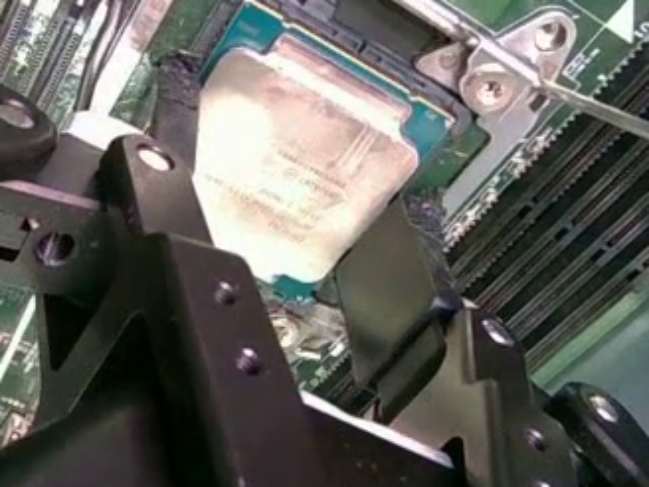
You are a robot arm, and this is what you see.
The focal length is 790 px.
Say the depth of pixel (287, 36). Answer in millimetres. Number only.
136

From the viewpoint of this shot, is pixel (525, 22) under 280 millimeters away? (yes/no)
Yes.

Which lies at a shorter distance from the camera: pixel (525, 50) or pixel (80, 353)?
pixel (80, 353)

